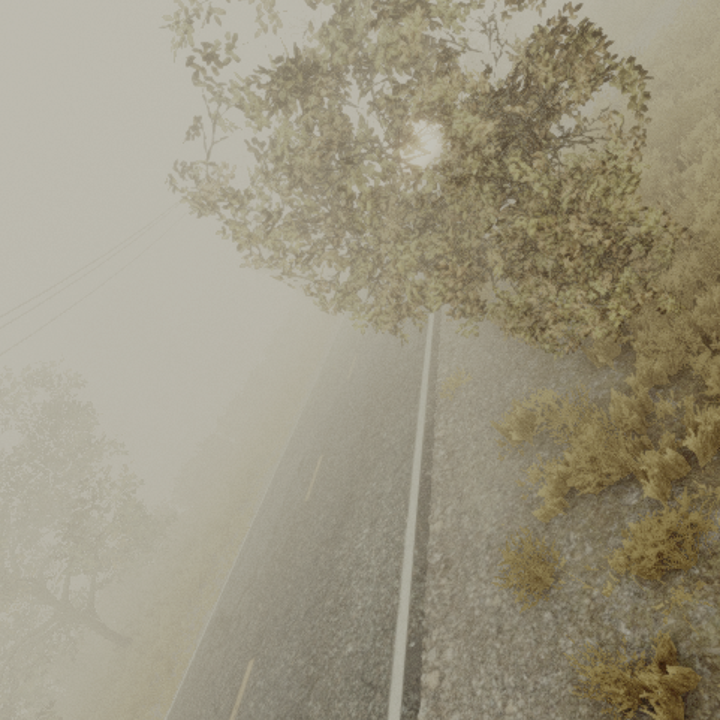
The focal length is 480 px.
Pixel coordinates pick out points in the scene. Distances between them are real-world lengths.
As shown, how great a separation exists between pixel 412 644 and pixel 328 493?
4877 mm

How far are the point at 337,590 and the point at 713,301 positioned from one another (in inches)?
238

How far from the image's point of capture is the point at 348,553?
7448 millimetres

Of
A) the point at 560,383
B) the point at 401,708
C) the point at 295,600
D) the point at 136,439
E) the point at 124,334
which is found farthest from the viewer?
the point at 124,334

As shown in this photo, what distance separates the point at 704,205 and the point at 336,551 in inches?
275

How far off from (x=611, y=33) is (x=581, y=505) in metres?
18.7

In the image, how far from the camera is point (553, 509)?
4726mm

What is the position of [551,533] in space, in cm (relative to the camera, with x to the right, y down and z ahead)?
(195, 177, 465)

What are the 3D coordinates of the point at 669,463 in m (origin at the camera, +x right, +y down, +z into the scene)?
(2.62, 0.88, 3.87)

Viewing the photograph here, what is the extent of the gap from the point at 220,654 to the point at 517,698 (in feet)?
23.2

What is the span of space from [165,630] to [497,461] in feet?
38.3

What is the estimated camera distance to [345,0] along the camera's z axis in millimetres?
6021

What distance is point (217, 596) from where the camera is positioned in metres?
12.2

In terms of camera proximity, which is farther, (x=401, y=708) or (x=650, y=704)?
(x=401, y=708)

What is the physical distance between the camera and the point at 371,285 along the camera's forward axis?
8169 millimetres

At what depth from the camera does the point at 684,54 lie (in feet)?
30.7

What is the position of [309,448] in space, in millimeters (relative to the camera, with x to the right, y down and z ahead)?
(-1398, 2517, 13349)

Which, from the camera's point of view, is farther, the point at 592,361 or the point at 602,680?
the point at 592,361

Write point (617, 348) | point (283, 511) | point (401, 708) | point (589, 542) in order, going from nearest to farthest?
point (589, 542) → point (401, 708) → point (617, 348) → point (283, 511)

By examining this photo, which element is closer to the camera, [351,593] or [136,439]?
[351,593]

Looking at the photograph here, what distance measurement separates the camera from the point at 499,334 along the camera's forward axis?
8.73 m

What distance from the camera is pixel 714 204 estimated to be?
17.4ft

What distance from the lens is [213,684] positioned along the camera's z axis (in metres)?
8.29
